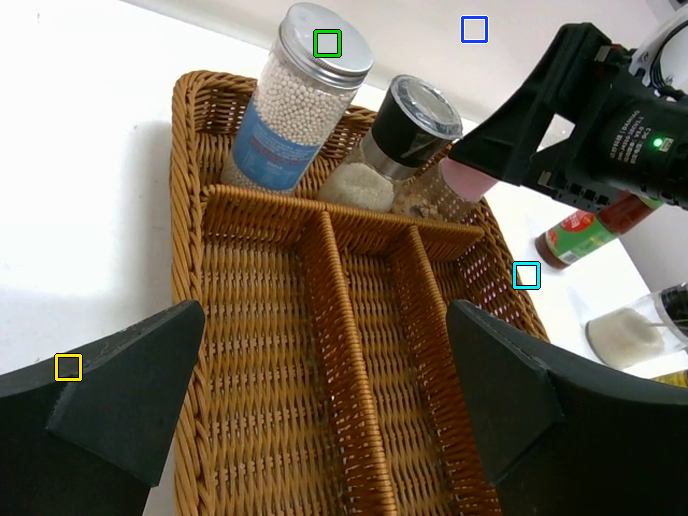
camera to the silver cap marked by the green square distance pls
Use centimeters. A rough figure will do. 24cm.
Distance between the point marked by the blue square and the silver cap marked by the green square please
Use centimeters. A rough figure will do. 40cm.
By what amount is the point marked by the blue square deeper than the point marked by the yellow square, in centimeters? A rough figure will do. 46cm.
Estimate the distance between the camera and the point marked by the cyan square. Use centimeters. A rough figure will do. 50cm.
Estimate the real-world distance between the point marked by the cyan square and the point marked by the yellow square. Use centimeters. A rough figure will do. 50cm.
